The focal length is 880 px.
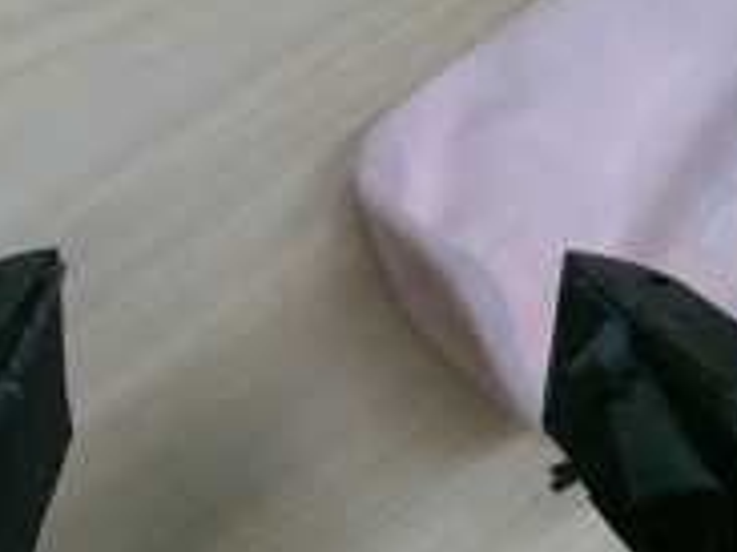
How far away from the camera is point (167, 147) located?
0.160 m

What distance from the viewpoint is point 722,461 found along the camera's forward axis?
79mm

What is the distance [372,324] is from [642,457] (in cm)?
8.1

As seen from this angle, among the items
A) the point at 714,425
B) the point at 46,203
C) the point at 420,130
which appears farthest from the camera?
the point at 420,130

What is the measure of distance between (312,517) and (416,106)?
82 mm

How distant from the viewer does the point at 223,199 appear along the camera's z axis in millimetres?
160

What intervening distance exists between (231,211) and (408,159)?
0.120 ft

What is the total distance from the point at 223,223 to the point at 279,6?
0.160ft

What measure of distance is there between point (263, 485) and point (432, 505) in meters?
0.029

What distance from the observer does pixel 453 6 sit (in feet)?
0.611

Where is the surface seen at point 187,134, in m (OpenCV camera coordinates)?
(-0.034, -0.027, 0.161)

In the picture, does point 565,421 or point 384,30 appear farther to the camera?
point 384,30

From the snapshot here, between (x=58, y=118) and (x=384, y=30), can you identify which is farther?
(x=384, y=30)

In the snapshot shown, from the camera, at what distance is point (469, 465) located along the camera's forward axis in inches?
6.18

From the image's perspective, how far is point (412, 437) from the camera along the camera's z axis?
0.156m

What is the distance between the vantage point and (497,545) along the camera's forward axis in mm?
154

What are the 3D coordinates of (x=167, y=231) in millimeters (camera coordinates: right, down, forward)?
(-37, -8, 155)

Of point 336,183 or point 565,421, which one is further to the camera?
point 336,183

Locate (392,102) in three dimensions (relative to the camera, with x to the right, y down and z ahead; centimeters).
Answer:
(0.4, -3.4, 17.5)

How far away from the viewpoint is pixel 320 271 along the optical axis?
16.0 centimetres

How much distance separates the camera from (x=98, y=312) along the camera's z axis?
5.79 inches

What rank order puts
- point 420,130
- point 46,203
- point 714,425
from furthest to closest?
point 420,130
point 46,203
point 714,425
